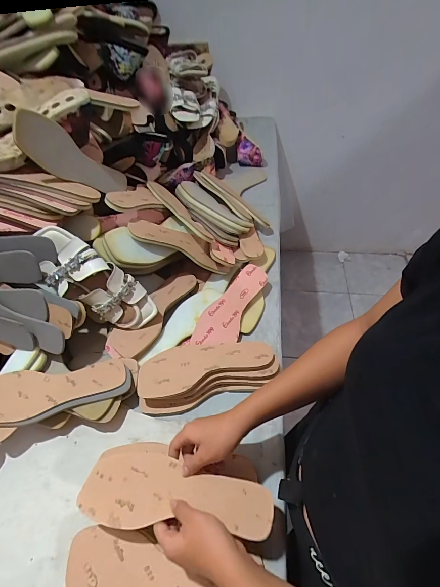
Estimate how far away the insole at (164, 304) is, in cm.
63.8
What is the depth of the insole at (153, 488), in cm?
40.5
